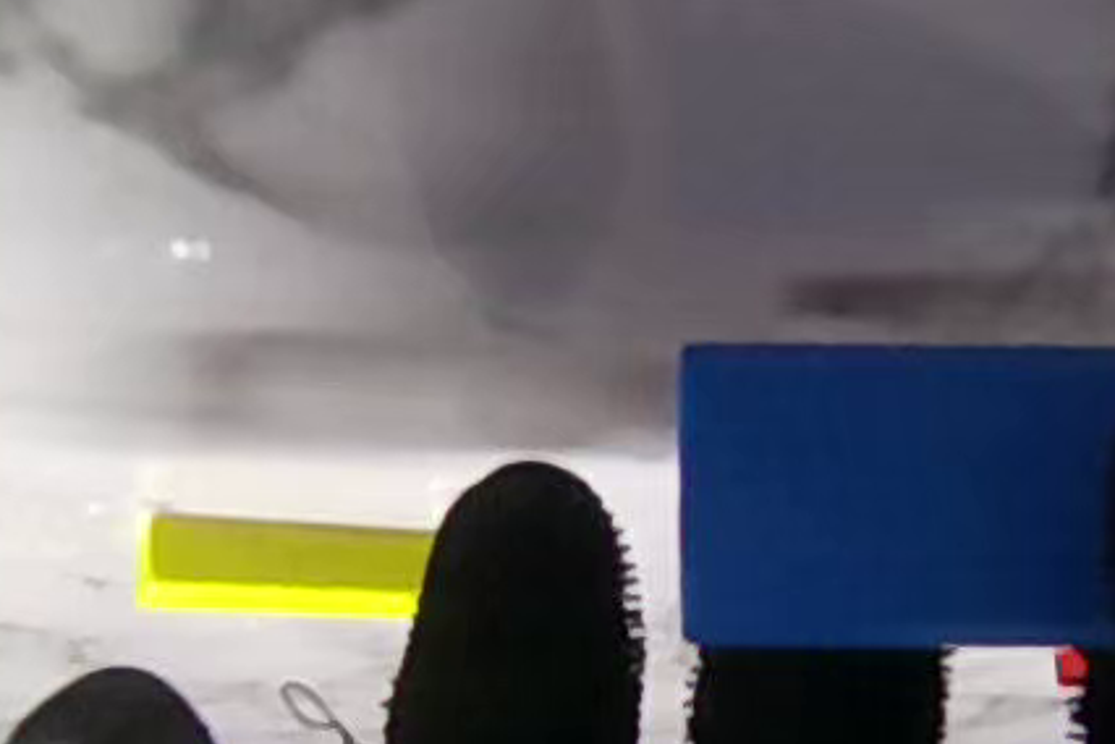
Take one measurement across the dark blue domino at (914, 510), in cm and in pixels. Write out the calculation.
Physical size ≈ 2.3 cm
Endpoints: (914, 347), (914, 651)
Size in pixels = 651 − 347 = 304 px
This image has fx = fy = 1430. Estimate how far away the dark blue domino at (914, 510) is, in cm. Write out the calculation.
Depth = focal length × physical size ÷ size in pixels = 1430 × 2.3 ÷ 304 = 10.8 cm
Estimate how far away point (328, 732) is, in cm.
37.6
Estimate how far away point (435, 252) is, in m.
0.095
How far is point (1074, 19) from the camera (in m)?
0.072
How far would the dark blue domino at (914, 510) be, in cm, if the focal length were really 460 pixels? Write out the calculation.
Depth = focal length × physical size ÷ size in pixels = 460 × 2.3 ÷ 304 = 3.5 cm
